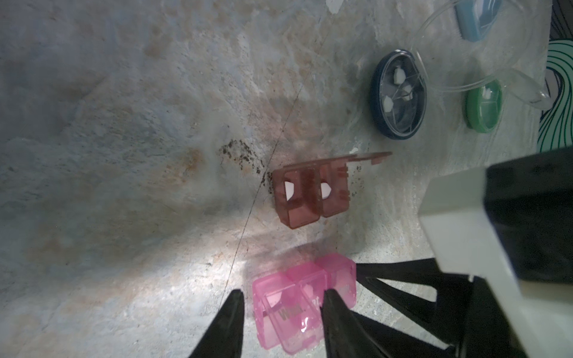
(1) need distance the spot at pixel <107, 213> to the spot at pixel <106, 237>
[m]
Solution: Around 0.012 m
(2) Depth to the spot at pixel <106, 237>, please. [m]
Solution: Around 0.110 m
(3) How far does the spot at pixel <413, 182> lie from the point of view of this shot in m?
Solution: Around 0.233 m
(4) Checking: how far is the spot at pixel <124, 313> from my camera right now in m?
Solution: Around 0.117 m
